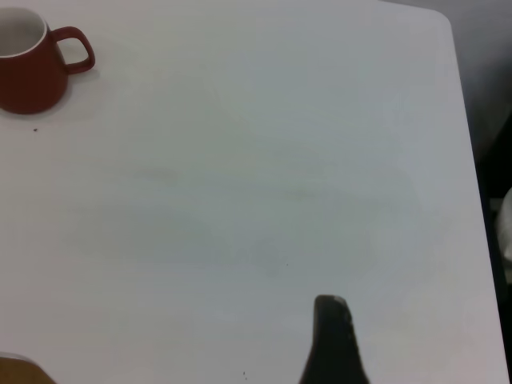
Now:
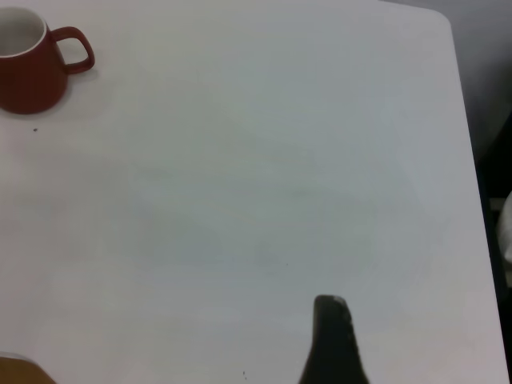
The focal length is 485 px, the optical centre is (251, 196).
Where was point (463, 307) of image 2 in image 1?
[463, 307]
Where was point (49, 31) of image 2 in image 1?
[49, 31]
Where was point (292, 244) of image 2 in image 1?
[292, 244]
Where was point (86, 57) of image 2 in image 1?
[87, 57]
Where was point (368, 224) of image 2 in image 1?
[368, 224]
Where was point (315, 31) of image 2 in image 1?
[315, 31]
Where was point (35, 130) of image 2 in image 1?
[35, 130]
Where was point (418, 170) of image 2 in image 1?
[418, 169]
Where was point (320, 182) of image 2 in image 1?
[320, 181]
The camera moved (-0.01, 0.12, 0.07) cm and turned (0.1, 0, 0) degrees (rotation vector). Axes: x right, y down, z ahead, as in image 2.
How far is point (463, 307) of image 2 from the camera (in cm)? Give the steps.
Same point in image 1: (463, 307)
Lens distortion: small
Corrected for the turn = (463, 307) rotated by (-0.1, 0, 0) degrees = (463, 308)
Shift in y = 308 - 307 = 1 px, too small to triangulate
Estimated depth: about 48.3 cm
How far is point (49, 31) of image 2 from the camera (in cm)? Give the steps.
Same point in image 1: (49, 31)
Lens distortion: small
Corrected for the turn = (49, 31) rotated by (-0.1, 0, 0) degrees = (49, 32)
Shift in y = 32 - 31 = 1 px, too small to triangulate
Estimated depth: about 50.6 cm
